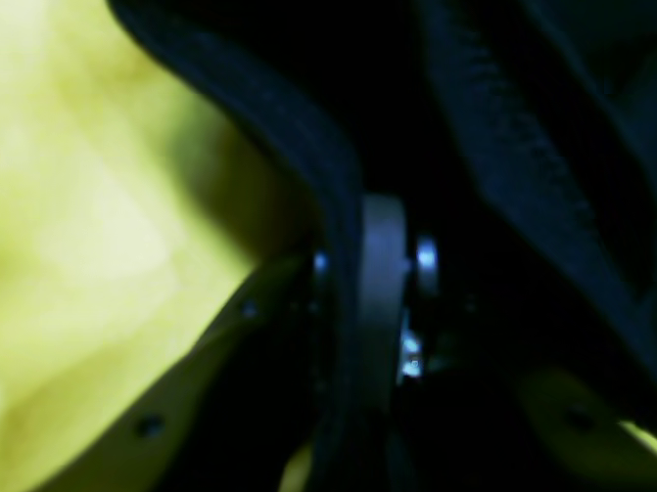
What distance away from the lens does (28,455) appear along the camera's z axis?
95 mm

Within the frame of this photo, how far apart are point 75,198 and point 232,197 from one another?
0.030m

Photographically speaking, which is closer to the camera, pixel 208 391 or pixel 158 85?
pixel 208 391

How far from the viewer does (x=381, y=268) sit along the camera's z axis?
0.095 metres

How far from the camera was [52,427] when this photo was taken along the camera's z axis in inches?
3.79

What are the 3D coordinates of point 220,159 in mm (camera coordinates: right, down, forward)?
(-22, -18, 113)

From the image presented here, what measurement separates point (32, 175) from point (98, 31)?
0.097 ft

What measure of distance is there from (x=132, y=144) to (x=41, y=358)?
42 millimetres

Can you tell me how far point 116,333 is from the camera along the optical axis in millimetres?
102

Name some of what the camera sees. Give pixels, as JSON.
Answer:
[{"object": "bunched black hem", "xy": [509, 150]}]

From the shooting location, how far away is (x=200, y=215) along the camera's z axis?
4.42 inches

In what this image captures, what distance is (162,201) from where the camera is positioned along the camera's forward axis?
4.26 inches

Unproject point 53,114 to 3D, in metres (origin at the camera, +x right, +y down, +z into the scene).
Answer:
(-0.049, -0.023, 0.099)

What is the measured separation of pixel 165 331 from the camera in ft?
0.355

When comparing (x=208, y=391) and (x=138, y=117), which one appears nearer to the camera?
(x=208, y=391)

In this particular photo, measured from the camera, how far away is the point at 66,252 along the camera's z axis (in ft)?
0.323

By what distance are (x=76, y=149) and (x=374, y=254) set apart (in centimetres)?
5.7
